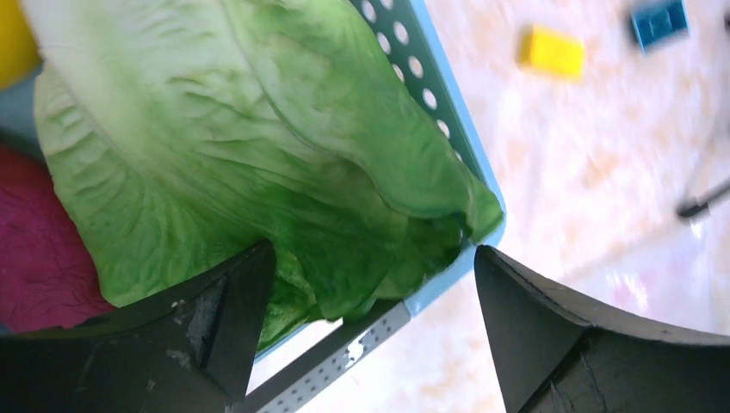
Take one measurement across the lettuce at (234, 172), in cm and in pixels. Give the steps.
Actual span: about 14.9 cm
Opposite edges: (51, 172), (469, 172)
Span in pixels = 469 - 51 = 418 px
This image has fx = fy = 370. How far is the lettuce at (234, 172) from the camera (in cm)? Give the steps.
Depth = focal length * actual span / span in pixels = 370 * 14.9 / 418 = 13.2 cm
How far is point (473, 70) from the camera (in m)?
0.251
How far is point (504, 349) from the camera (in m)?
0.115
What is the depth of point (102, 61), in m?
0.120
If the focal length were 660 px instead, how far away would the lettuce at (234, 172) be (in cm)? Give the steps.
Depth = focal length * actual span / span in pixels = 660 * 14.9 / 418 = 23.5 cm
